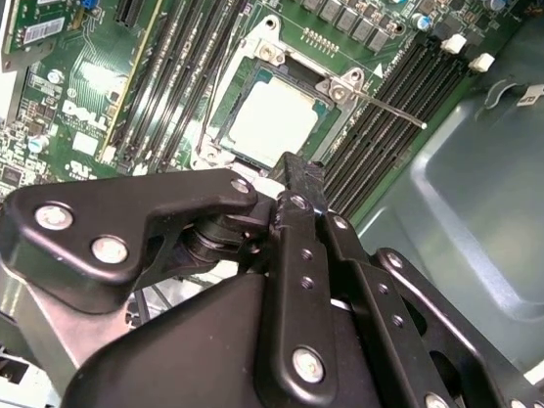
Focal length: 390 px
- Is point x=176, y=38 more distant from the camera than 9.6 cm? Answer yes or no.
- yes
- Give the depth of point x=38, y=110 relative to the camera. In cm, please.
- approx. 22.2 cm
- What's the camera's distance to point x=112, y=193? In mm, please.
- approx. 84 mm
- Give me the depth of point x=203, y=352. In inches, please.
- approx. 2.6 in
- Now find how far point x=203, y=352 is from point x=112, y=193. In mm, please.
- approx. 40 mm
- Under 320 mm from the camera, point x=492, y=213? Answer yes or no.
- yes
